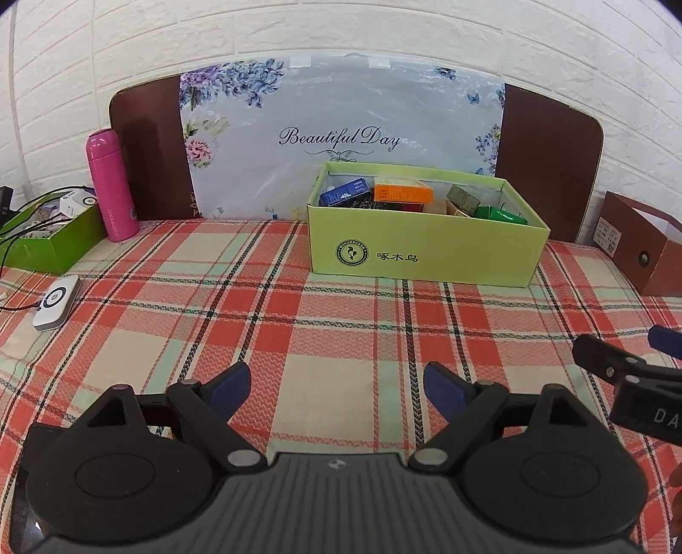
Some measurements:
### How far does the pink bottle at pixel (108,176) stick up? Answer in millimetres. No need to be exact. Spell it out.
one hundred seventy-one millimetres

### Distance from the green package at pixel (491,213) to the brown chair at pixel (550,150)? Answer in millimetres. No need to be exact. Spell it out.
two hundred two millimetres

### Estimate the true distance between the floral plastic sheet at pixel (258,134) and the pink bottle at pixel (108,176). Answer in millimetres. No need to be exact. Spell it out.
two hundred sixty-one millimetres

